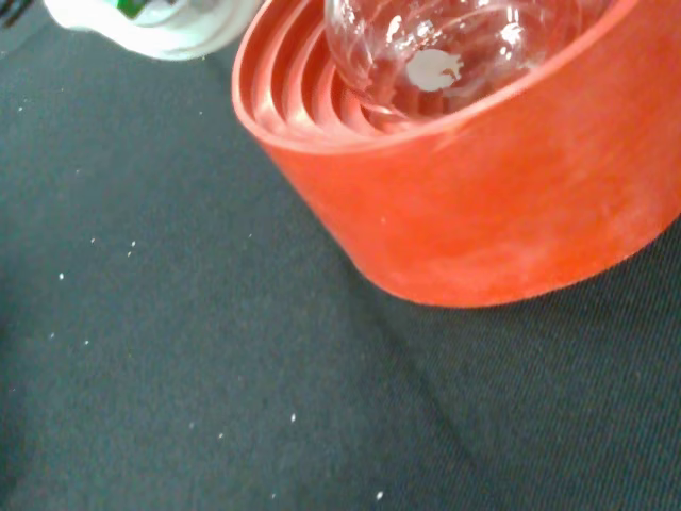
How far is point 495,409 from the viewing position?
0.12m

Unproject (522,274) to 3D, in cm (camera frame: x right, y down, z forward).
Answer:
(3.5, 0.3, 12.8)

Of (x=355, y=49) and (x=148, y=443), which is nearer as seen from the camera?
(x=355, y=49)

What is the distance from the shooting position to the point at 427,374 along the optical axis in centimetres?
13.7

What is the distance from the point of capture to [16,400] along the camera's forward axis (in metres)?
0.20

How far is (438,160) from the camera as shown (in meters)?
0.11

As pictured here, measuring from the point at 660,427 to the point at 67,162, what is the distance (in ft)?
0.81

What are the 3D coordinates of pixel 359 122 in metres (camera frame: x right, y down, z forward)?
(0.003, -0.030, 0.145)

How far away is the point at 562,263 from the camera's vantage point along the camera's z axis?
0.412 feet

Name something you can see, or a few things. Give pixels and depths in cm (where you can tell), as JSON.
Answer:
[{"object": "round-bottom flask", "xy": [447, 47], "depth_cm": 13.3}, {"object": "red ribbed ring stand", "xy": [511, 214]}]

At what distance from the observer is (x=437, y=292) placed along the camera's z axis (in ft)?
0.46

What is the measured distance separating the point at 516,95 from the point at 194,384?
11.1cm

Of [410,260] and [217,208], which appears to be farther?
[217,208]

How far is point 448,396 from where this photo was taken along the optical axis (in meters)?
0.13

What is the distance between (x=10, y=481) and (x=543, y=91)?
0.17 meters

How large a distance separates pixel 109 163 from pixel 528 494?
0.21 m

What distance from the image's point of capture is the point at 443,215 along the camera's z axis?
0.12m

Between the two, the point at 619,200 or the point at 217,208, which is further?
the point at 217,208
